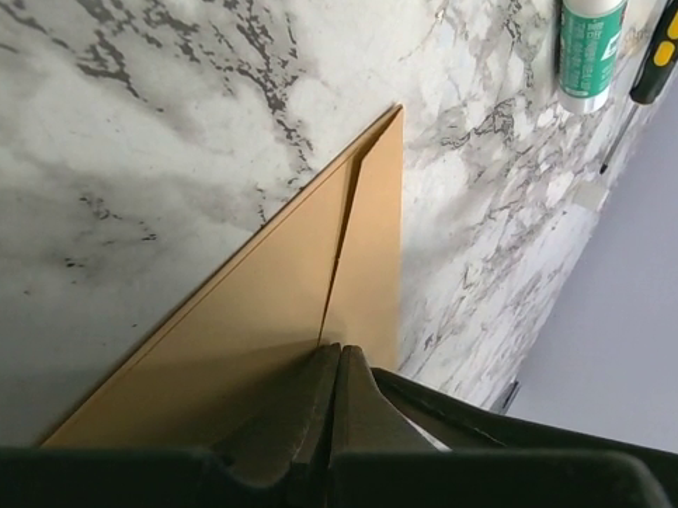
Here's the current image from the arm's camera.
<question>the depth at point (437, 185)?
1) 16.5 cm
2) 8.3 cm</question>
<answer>1</answer>
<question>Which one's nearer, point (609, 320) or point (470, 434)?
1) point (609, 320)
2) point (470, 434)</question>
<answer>2</answer>
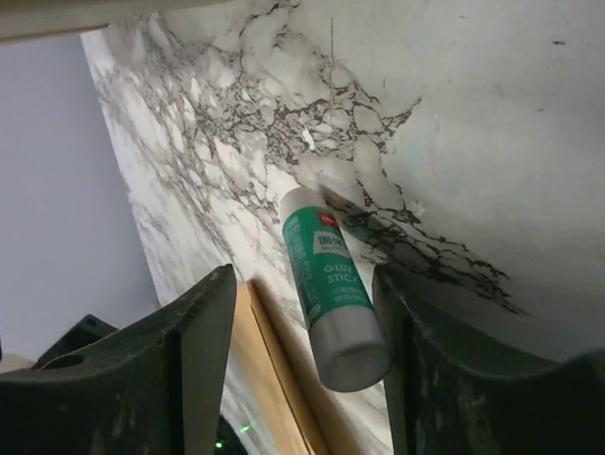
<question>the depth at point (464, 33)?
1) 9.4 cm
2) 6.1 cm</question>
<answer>1</answer>
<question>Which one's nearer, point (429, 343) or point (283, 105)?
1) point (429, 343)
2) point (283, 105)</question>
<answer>1</answer>
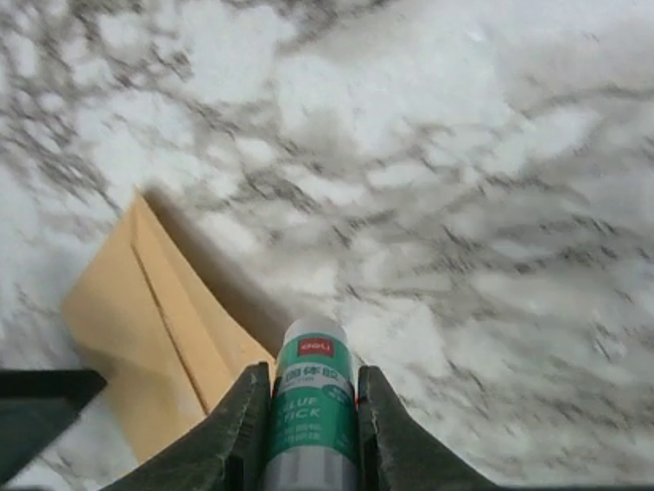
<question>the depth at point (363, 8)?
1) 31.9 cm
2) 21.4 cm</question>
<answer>2</answer>
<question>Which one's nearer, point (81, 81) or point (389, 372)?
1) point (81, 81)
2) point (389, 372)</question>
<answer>2</answer>
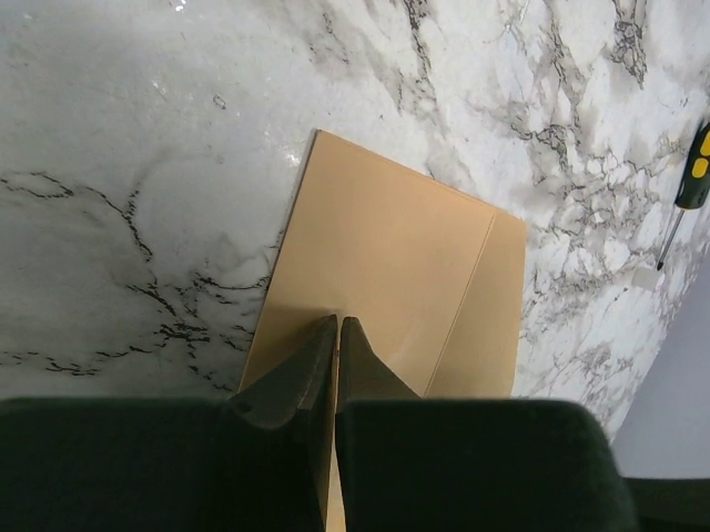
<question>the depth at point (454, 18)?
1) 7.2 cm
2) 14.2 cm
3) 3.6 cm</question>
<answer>2</answer>
